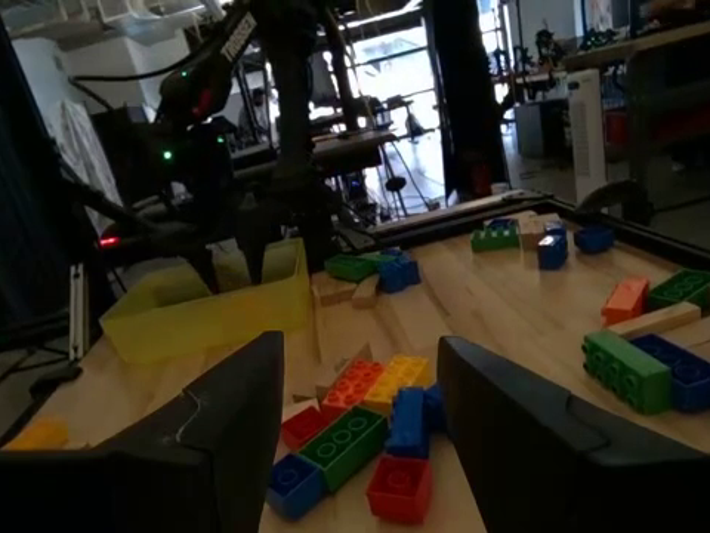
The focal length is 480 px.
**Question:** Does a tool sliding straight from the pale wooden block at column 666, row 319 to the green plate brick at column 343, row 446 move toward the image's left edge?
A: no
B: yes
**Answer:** B

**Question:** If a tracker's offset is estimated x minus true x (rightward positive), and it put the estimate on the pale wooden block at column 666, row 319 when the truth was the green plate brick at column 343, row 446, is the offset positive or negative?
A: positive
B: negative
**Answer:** A

